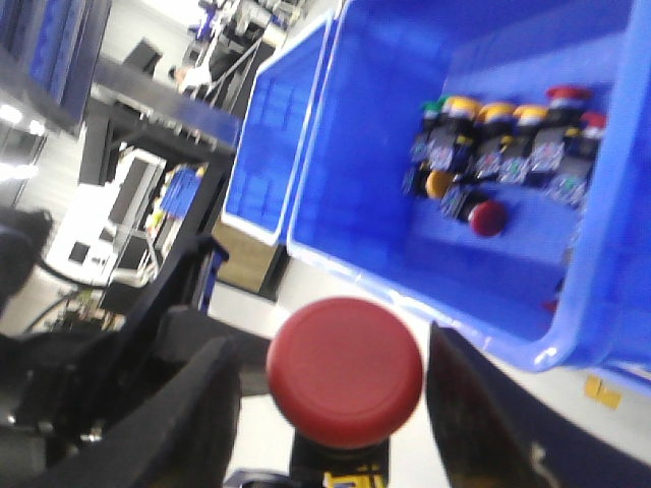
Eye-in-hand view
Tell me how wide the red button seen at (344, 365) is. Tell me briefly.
3.3 centimeters or so.
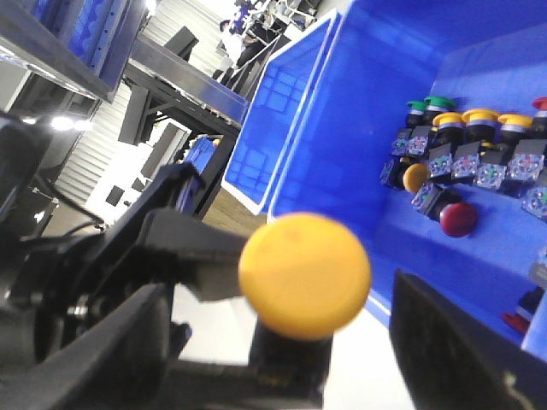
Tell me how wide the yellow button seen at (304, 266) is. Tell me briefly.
3.5 centimeters or so.
